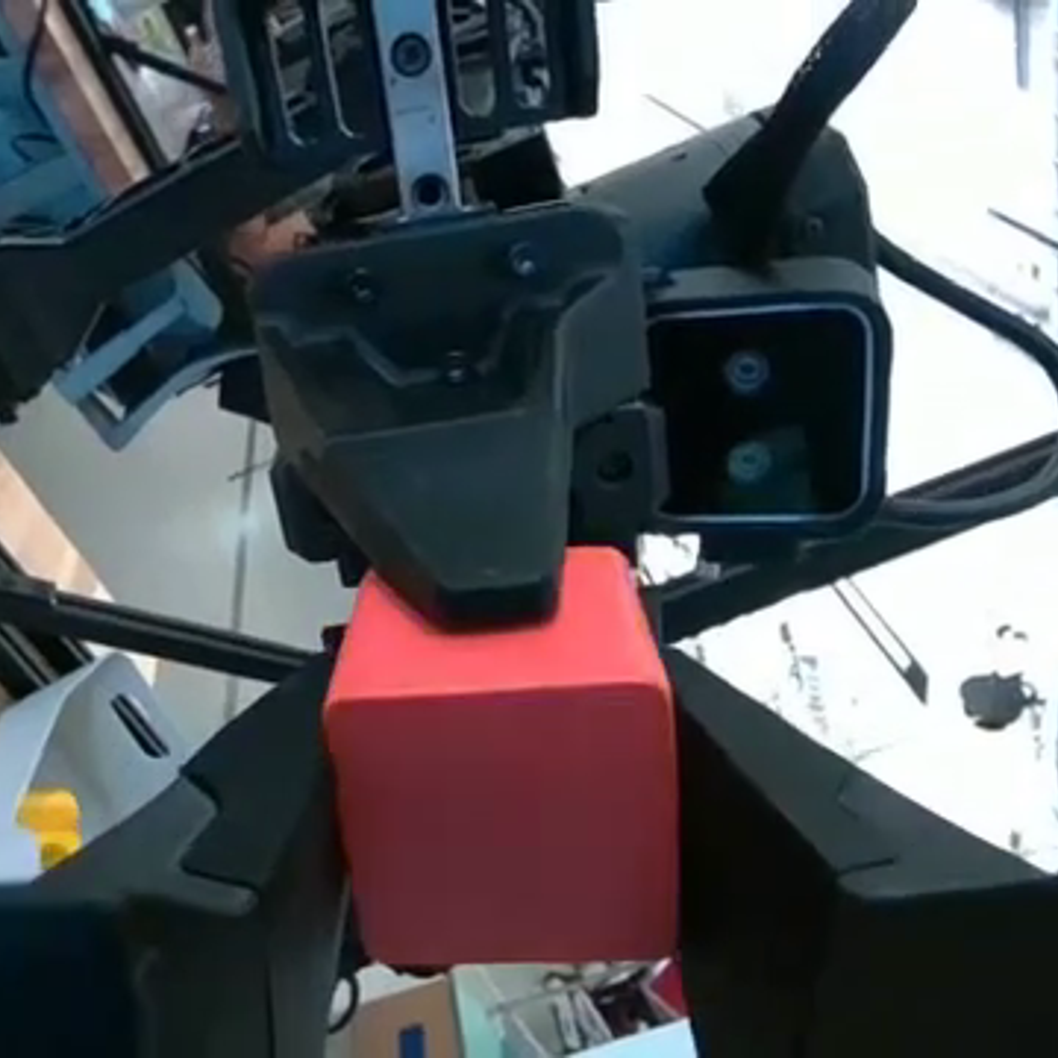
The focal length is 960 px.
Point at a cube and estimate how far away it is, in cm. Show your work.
Pixel: (506, 771)
Endpoints: (497, 633), (510, 962)
Span in the image = √((510 − 497)² + (962 − 633)²) = 329 px
Real span ≈ 3.1 cm
Distance from the camera = focal length × real span / span in the image = 960 × 3.1 / 329 = 9.0 cm
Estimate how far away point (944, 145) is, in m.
2.857
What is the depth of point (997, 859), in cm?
6.4
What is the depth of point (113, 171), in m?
1.344
